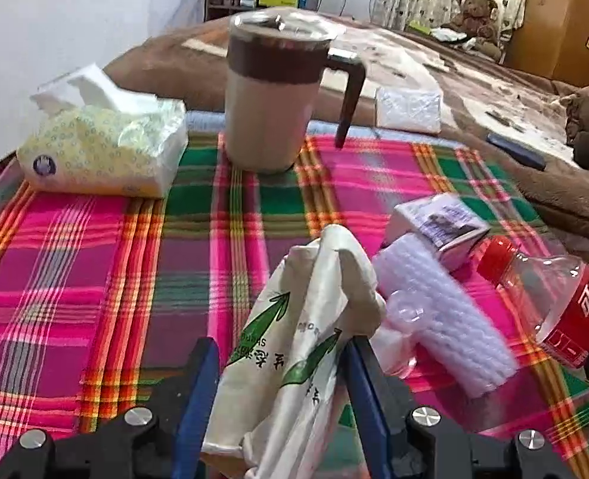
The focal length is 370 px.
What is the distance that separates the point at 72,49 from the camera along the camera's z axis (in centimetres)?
109.4

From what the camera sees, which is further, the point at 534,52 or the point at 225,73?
the point at 534,52

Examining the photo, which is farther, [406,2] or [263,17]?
[406,2]

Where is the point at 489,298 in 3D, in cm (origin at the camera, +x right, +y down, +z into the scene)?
(14.9, 4.3, 24.9)

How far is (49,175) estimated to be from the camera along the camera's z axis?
0.25m

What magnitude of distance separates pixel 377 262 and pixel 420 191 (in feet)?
0.52

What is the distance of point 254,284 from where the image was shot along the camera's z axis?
0.23 metres

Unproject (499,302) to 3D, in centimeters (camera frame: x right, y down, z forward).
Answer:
(15.7, 4.7, 24.7)

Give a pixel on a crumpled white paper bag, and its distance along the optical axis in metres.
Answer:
(295, 367), 0.097 metres

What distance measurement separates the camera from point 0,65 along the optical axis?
784 millimetres

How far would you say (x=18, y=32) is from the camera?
80.2cm

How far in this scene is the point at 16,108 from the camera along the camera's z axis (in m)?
0.92

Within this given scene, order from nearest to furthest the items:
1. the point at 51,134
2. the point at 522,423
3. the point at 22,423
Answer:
the point at 22,423, the point at 522,423, the point at 51,134

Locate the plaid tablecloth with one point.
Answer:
(59, 294)

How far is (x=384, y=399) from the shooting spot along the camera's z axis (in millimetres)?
82

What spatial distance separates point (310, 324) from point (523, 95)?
154.0 cm

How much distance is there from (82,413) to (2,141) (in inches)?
48.26

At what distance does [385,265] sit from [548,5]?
239.8 cm

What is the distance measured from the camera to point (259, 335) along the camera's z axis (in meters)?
0.12
